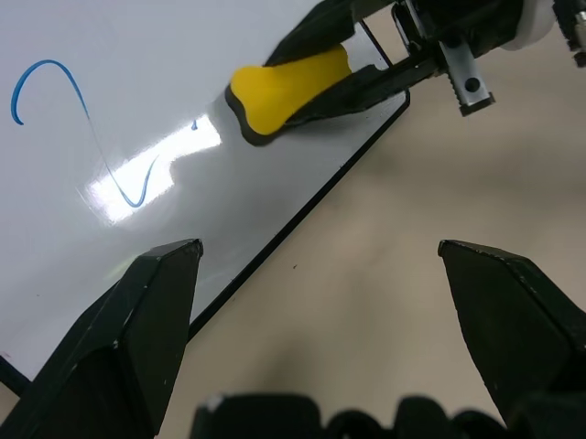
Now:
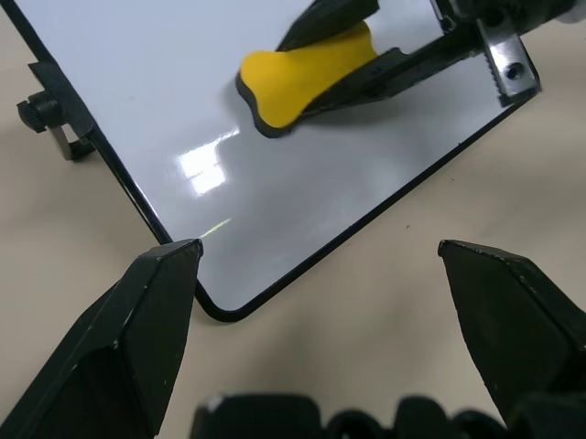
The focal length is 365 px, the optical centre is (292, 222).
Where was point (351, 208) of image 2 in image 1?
[230, 260]
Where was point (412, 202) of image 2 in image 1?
[298, 239]
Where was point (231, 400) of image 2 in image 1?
on the gripper
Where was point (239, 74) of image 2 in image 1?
moved
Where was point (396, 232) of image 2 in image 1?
[284, 276]
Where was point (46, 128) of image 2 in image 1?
out of view
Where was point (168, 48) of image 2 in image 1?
out of view
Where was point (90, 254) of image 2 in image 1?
out of view
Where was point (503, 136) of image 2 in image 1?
[382, 153]
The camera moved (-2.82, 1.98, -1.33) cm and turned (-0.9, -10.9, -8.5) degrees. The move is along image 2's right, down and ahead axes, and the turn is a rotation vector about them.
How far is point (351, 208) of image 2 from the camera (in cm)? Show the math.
Same point in image 1: (230, 260)
Lens distortion: small
With the camera's turn undone = (230, 260) rotated by (0.9, 10.9, 8.5) degrees = (295, 249)
Disparity in x = 295 - 351 = -56 px
Pixels from centre = 295 - 292 = 3 px
Depth = (focal length · move right - pixels from centre · move ahead) / disparity = (365 · (-2.82) - 3 · (-1.33)) / (-56) = (-1029.3 - (-3.99)) / (-56) = -1025.31 / (-56) = 18.3 cm
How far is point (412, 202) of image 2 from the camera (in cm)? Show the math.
Same point in image 1: (298, 239)
Lens distortion: small
With the camera's turn undone = (298, 239) rotated by (0.9, 10.9, 8.5) degrees = (366, 239)
Disparity in x = 366 - 412 = -46 px
Pixels from centre = 366 - 292 = 74 px
Depth = (focal length · move right - pixels from centre · move ahead) / disparity = (365 · (-2.82) - 74 · (-1.33)) / (-46) = (-1029.3 - (-98.42)) / (-46) = -930.88 / (-46) = 20.2 cm
